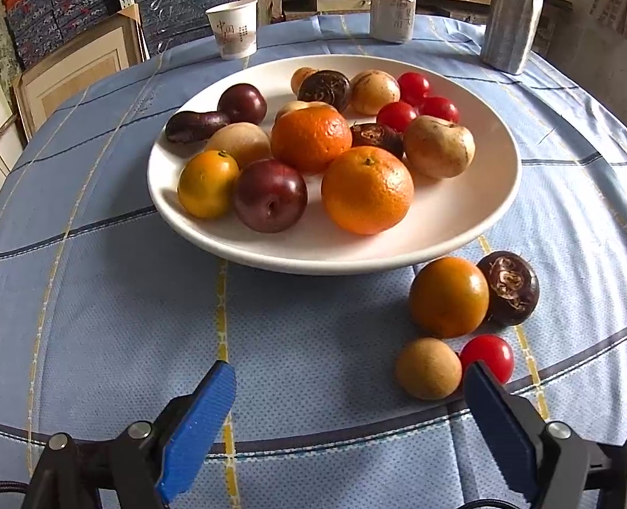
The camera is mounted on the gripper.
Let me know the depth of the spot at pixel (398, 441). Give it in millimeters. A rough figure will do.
121 millimetres

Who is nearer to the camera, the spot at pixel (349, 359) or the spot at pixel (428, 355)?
the spot at pixel (428, 355)

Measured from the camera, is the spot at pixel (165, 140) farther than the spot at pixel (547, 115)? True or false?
false

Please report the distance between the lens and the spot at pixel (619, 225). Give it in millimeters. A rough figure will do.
177 millimetres

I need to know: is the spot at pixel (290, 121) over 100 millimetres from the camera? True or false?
true

